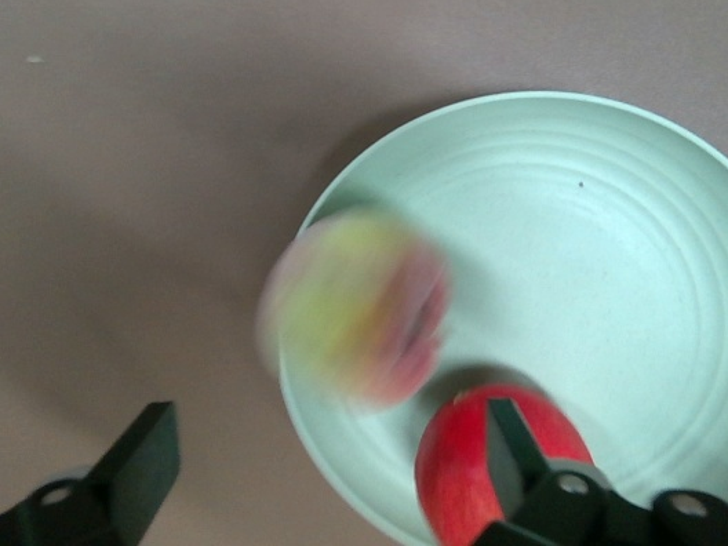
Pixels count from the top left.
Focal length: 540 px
> How much further along its pointing direction must the tool tip go to reach the level of the fruit at column 353, row 301? A rough figure will do.
5 cm.
> Question for the scene: gripper goes 17 cm ahead in its facing direction — is the green plate at column 629, row 273 still beyond it? Reply YES or NO.
NO.
> From the hand camera, give the fruit at column 353, row 301's vertical offset from the gripper centerline. A rough figure will do.
Up: 2 cm.
